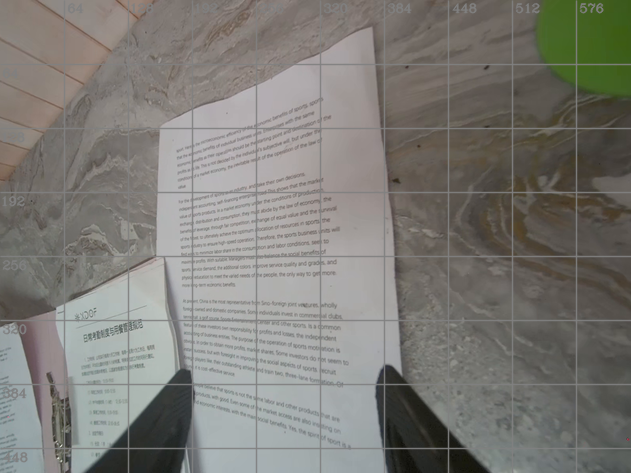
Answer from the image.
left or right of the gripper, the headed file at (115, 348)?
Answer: left
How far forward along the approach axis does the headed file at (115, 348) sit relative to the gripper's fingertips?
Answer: ~139 mm
